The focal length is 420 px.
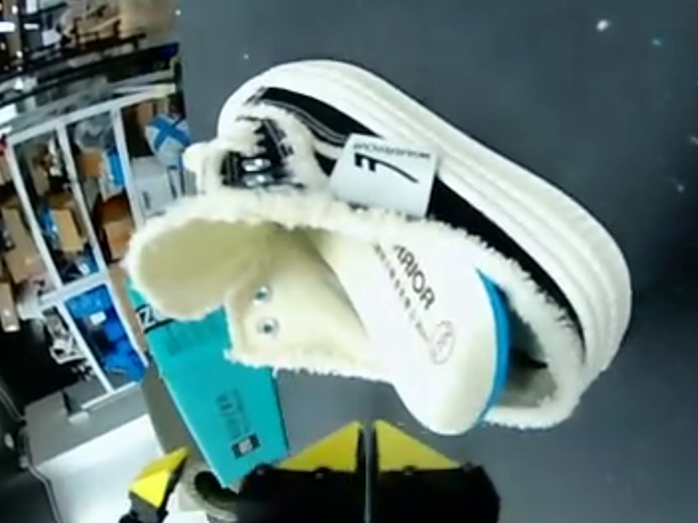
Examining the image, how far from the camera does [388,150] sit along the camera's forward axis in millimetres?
150

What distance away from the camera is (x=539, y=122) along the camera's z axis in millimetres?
136

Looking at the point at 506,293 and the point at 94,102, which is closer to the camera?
the point at 506,293

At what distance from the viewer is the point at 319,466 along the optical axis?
0.082 metres

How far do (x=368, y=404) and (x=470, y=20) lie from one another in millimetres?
305

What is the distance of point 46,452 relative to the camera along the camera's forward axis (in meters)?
2.970

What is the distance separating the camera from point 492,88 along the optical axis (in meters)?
0.147

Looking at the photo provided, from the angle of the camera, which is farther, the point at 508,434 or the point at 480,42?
the point at 508,434

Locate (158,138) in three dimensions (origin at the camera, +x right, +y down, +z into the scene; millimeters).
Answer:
(-1125, -724, 2199)

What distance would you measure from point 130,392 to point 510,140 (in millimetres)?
4203

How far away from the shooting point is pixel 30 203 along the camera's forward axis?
6.965ft

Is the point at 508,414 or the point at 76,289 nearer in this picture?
the point at 508,414

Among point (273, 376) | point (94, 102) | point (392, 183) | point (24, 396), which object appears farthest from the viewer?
point (24, 396)

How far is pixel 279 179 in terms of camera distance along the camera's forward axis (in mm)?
146

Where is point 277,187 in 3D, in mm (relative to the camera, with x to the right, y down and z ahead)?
(-24, -24, 136)

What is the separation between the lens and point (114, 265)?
2717 millimetres

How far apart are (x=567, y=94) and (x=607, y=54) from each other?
0.022 metres

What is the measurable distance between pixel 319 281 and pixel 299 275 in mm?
10

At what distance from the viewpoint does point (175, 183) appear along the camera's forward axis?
2376 mm

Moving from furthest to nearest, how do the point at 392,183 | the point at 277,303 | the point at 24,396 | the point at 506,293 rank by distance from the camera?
the point at 24,396
the point at 277,303
the point at 392,183
the point at 506,293

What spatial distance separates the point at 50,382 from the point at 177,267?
456.6cm

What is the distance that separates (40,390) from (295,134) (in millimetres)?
4738

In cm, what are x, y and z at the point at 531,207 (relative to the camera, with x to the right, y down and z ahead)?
(6.2, -1.9, 13.3)
